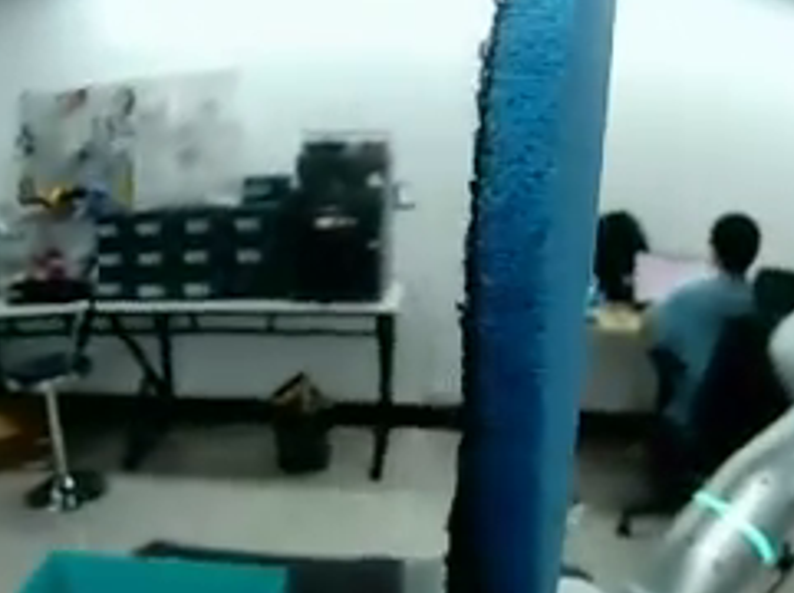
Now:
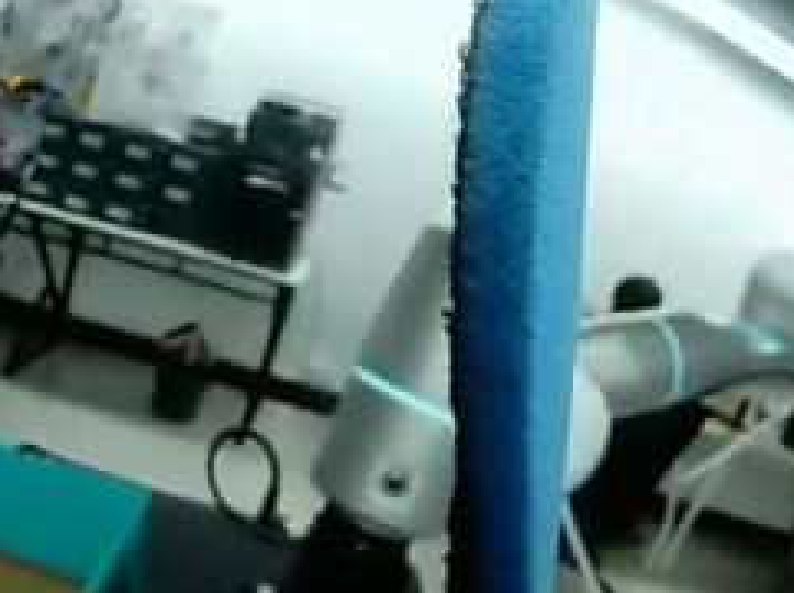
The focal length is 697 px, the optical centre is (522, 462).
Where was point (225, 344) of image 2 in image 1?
[338, 385]
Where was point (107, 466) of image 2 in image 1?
[240, 544]
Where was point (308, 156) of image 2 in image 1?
[368, 184]
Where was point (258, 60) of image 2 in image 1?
[291, 105]
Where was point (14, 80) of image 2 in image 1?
[54, 194]
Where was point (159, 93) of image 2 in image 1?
[201, 165]
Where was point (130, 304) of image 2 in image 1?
[233, 371]
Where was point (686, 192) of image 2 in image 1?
[751, 118]
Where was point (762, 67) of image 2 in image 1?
out of view
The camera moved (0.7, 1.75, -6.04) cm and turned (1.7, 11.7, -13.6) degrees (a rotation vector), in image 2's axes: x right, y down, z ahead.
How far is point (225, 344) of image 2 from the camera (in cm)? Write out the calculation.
In image 1: (338, 385)
Lens distortion: too large to triangulate
Estimated depth ≈ 310.3 cm
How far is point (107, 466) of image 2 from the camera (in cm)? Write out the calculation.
In image 1: (240, 544)
Lens distortion: too large to triangulate
Estimated depth ≈ 220.8 cm
